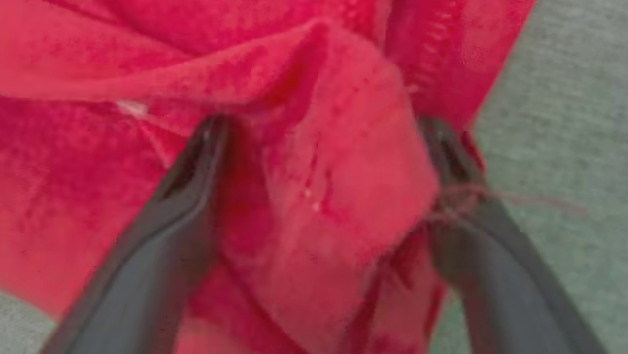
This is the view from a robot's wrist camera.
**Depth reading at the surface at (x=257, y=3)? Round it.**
approximately 4in

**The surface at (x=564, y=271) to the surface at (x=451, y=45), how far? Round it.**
approximately 2in

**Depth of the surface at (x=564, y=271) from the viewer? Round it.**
approximately 4in

